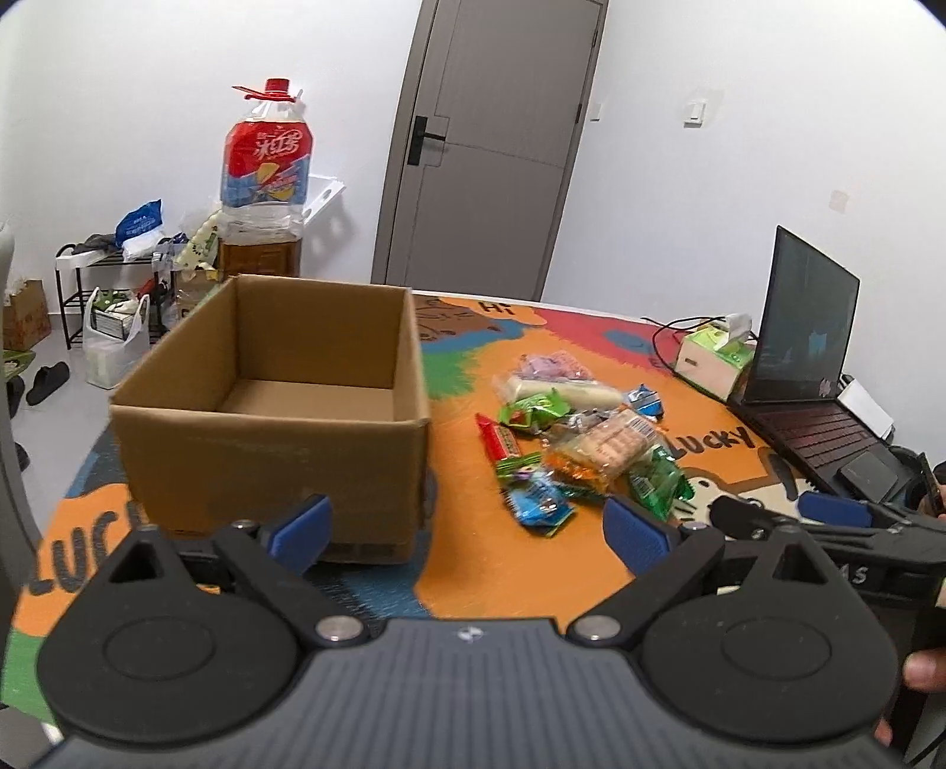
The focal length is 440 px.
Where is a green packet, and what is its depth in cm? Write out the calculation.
Position in the image: (533, 414)
Edge pixels: (529, 396), (541, 431)
Apparent size = sqrt((541 - 529)^2 + (431 - 396)^2) = 37 px
Actual size: about 3.2 cm
Distance from the camera = focal length * actual size / apparent size = 440 * 3.2 / 37 = 38.1 cm
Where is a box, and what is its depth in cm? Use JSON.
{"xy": [287, 391], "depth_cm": 35.8}
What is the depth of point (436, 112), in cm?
166.3
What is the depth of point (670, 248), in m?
1.32
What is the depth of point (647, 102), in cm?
133.9
